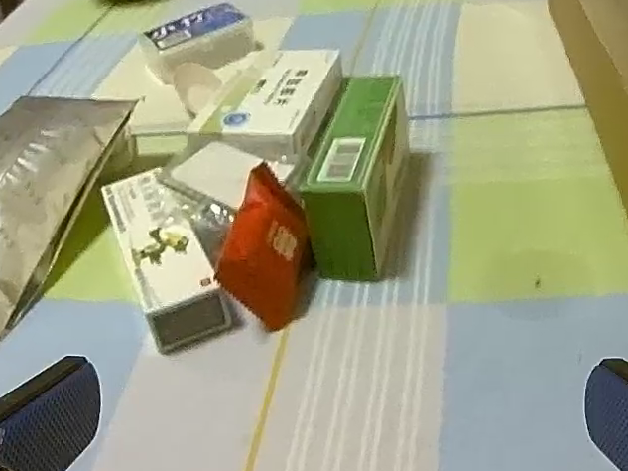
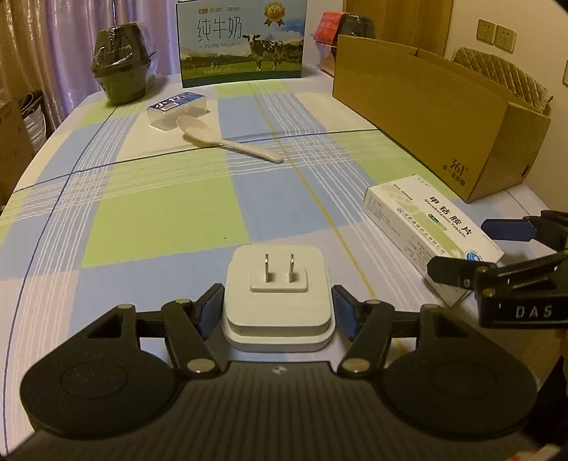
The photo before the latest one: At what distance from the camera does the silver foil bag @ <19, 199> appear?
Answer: About 0.40 m.
